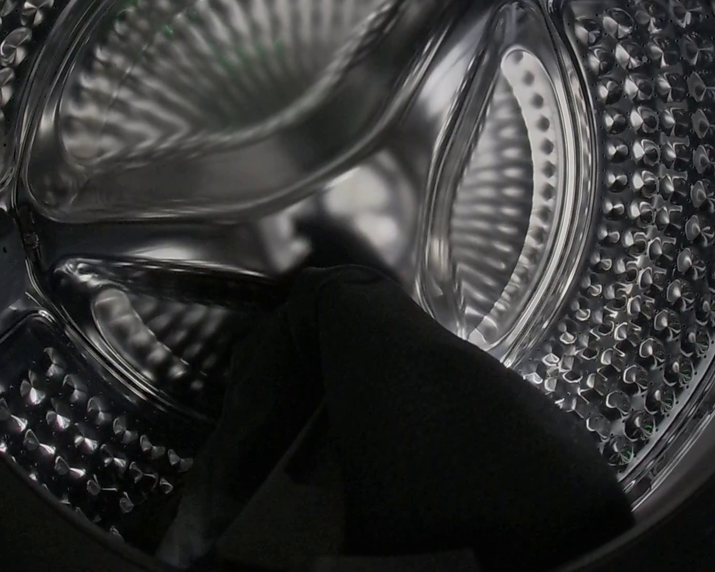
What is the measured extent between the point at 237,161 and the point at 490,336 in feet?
0.903

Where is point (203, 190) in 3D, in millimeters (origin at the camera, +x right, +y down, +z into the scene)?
(-86, -51, 132)

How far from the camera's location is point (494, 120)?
0.162 m

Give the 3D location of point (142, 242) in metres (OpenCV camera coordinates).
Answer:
(-0.132, -0.022, 0.139)

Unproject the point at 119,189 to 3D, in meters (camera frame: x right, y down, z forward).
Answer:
(-0.148, -0.053, 0.126)

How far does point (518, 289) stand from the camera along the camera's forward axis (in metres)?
0.254

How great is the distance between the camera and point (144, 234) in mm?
137

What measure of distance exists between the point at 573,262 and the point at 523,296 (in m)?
0.066

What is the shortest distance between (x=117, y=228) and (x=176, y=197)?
51mm

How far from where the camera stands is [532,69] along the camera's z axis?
15.2 cm

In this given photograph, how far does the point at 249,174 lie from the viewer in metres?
0.133

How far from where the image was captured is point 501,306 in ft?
0.850

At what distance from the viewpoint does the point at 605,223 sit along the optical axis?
0.204 m

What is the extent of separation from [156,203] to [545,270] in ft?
1.102

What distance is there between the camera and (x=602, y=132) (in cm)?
17.0

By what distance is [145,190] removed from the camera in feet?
0.421
